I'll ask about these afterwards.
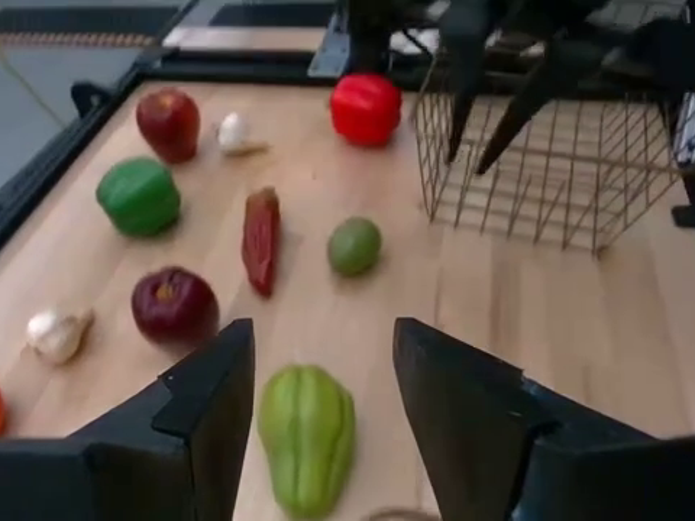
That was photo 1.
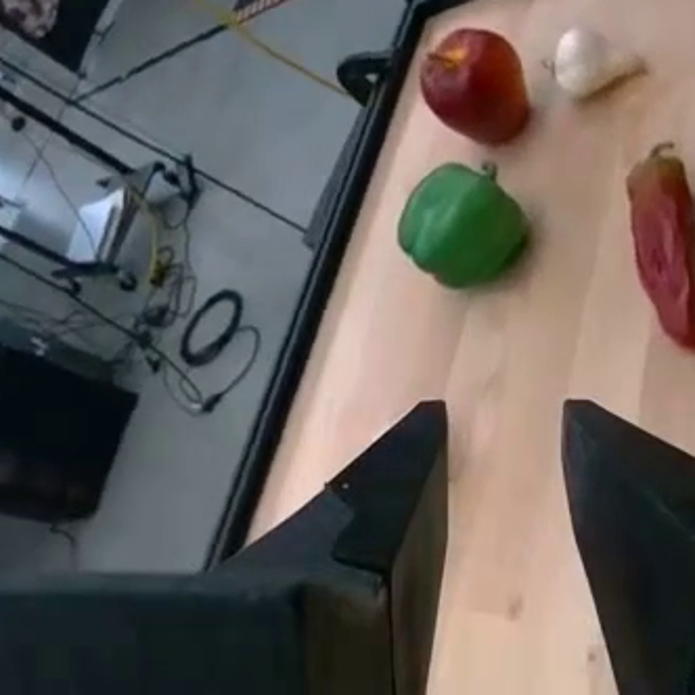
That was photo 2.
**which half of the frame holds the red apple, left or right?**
right

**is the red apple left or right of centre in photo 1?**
left

